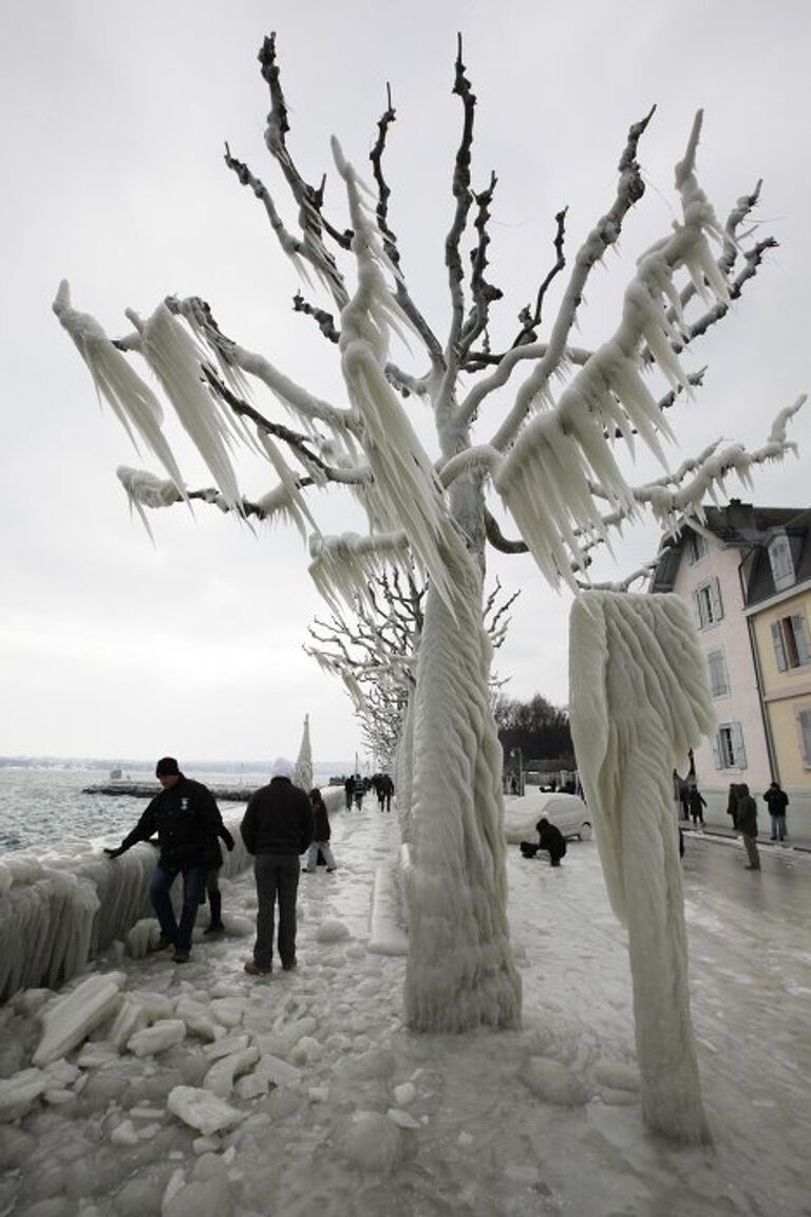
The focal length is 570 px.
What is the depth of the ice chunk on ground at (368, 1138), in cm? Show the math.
Edge pixels: (341, 1141), (402, 1141)
Physical span ≈ 25.9 cm
Span in pixels = 402 - 341 = 61 px
Distance from the camera = focal length · physical span / span in pixels = 570 · 25.9 / 61 = 242.0 cm
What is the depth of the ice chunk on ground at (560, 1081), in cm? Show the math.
Edge pixels: (520, 1071), (591, 1095)
Physical span ≈ 37.9 cm
Span in pixels = √((591 - 520)² + (1095 - 1071)²) = 75 px
Distance from the camera = focal length · physical span / span in pixels = 570 · 37.9 / 75 = 288.0 cm
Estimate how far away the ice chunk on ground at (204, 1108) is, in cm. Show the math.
Edge pixels: (171, 1090), (232, 1130)
Physical span ≈ 33.2 cm
Span in pixels = √((232 - 171)² + (1130 - 1090)²) = 73 px
Distance from the camera = focal length · physical span / span in pixels = 570 · 33.2 / 73 = 259.2 cm
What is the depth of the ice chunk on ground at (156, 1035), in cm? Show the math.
Edge pixels: (129, 1052), (185, 1024)
Physical span ≈ 35.2 cm
Span in pixels = √((185 - 129)² + (1052 - 1024)²) = 63 px
Distance from the camera = focal length · physical span / span in pixels = 570 · 35.2 / 63 = 318.5 cm
